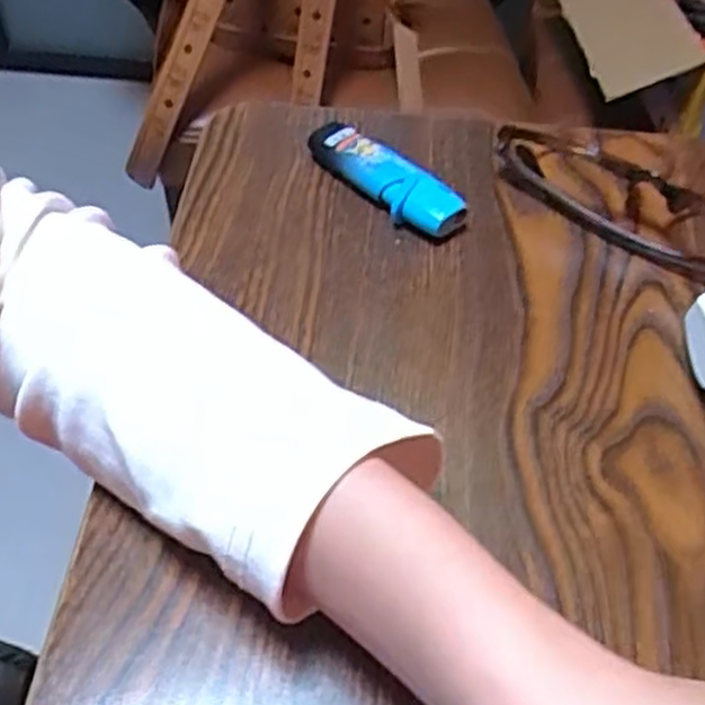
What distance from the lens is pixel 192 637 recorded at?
261 millimetres

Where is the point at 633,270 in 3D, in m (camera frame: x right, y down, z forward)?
(0.120, -0.035, 0.370)

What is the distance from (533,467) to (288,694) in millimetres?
113

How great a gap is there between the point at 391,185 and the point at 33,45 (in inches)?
67.07

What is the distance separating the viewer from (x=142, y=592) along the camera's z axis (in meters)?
0.27

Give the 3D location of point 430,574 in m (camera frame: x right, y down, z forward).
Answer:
(0.018, 0.051, 0.200)

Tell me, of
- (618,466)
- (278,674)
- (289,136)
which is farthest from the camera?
(289,136)

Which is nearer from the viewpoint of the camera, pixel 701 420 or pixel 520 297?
pixel 701 420

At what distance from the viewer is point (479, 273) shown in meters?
0.37

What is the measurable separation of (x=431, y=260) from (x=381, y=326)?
1.72 inches

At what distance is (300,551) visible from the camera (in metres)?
0.22

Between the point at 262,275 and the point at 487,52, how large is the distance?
32.08 inches

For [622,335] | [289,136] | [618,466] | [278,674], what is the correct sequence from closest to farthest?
1. [278,674]
2. [618,466]
3. [622,335]
4. [289,136]

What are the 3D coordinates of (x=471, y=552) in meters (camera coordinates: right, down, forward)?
(0.028, 0.048, 0.207)

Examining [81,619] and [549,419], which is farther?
[549,419]

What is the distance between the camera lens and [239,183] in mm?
401

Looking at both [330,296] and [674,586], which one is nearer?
[674,586]

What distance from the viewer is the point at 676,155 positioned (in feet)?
1.41

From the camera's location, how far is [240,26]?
104.9 centimetres

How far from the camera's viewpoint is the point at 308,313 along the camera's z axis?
1.168 ft

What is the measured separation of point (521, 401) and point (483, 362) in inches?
0.91

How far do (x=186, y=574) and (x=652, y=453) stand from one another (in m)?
0.17

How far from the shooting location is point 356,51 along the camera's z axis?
1.06 m
